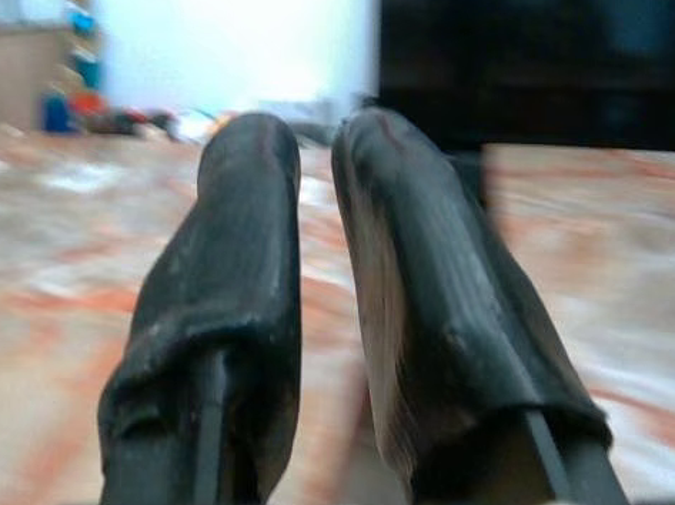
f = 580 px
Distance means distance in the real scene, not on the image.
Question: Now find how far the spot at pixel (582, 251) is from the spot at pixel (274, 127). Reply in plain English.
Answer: 0.518 m

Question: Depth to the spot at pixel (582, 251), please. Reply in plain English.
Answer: It's roughly 0.549 m from the lens.

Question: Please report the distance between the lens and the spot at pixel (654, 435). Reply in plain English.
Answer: The spot at pixel (654, 435) sits about 0.331 m away.

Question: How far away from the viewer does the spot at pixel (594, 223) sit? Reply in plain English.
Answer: About 0.634 m.

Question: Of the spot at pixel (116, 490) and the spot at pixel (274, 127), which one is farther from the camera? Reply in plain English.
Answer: It would be the spot at pixel (274, 127).

